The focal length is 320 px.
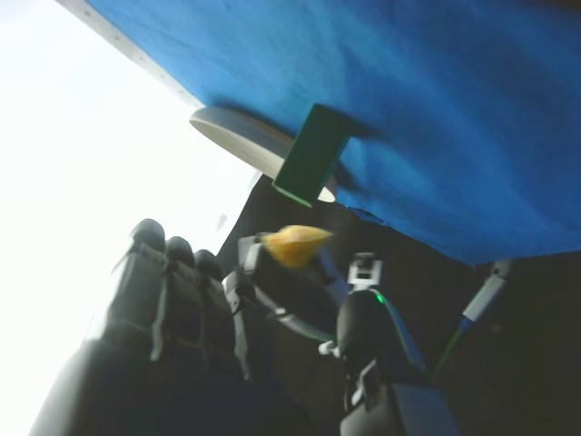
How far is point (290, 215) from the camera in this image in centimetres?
61.0

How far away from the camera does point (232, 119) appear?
0.24 meters

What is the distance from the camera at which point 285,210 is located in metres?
0.61
